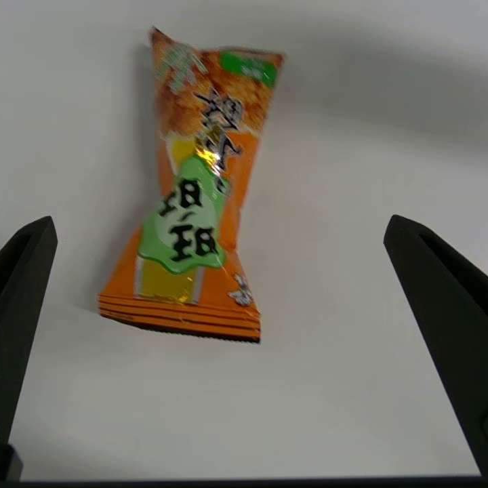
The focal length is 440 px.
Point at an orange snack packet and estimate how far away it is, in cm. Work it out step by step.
Pixel: (176, 290)
Opposite edges: (176, 331), (231, 48)
Size in pixels = √((231 − 176)² + (331 − 48)²) = 288 px
True size ≈ 19.5 cm
Depth = focal length × true size / size in pixels = 440 × 19.5 / 288 = 29.8 cm
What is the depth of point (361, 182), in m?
0.32
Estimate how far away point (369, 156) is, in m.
0.32
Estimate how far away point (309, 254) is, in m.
0.32
